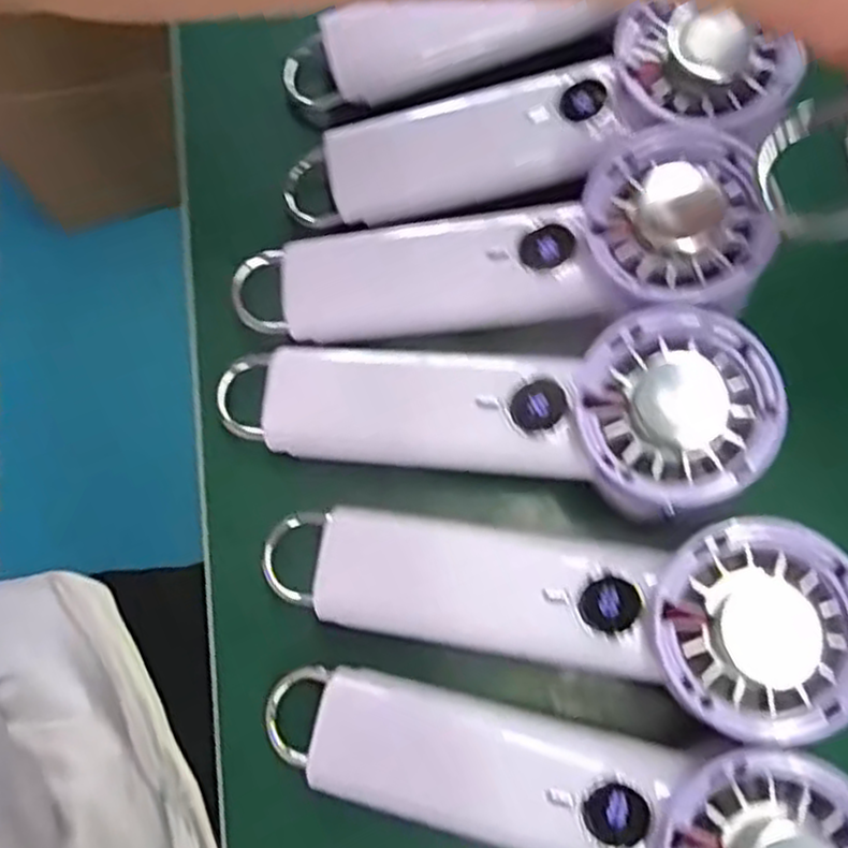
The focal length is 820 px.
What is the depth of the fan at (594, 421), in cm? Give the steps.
Opposite edges: (234, 435), (781, 374)
Physical size ≈ 19.6 cm
Size in the image = sqrt((781 - 234)^2 + (435 - 374)^2) = 550 px
Distance from the camera = focal length * physical size / size in the image = 820 * 19.6 / 550 = 29.2 cm
